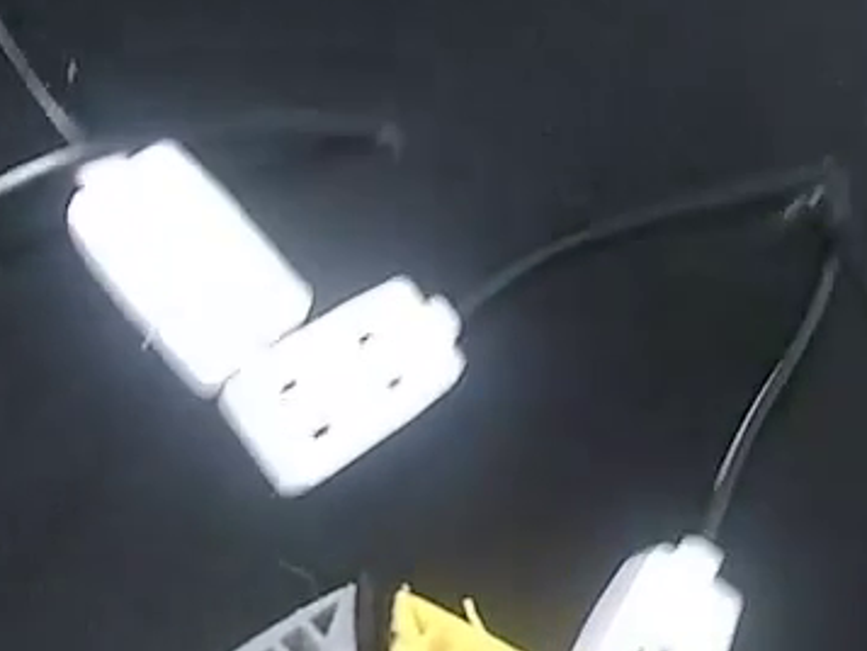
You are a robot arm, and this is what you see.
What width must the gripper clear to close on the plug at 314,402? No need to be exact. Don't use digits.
three centimetres
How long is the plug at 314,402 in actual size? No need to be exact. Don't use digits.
six centimetres
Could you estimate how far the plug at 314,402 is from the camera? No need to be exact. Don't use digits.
twenty-four centimetres
